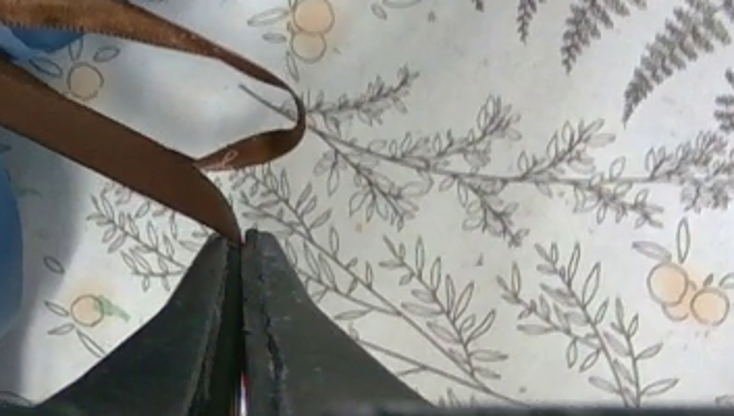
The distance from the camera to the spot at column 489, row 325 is 22 centimetres.
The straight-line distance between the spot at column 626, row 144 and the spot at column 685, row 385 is 6 centimetres.
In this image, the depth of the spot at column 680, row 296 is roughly 22 centimetres.
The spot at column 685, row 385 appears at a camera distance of 22 centimetres.
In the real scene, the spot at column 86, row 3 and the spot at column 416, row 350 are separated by 11 centimetres, point to point.
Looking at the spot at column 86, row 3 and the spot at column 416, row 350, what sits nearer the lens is the spot at column 86, row 3.
